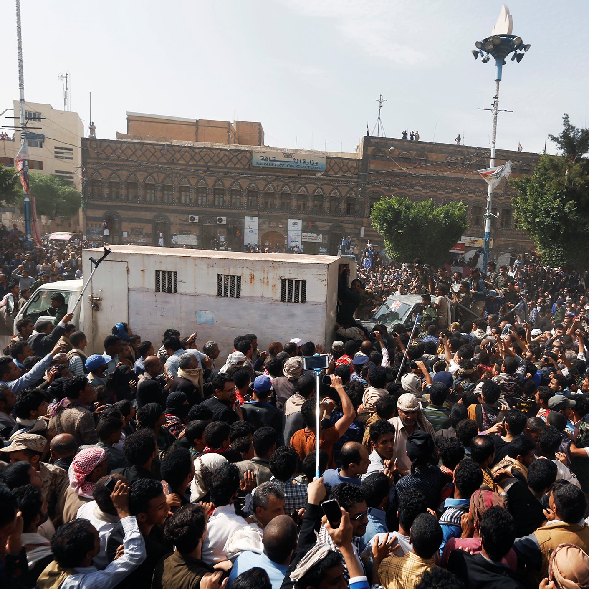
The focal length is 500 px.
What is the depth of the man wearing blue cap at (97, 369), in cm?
562.1
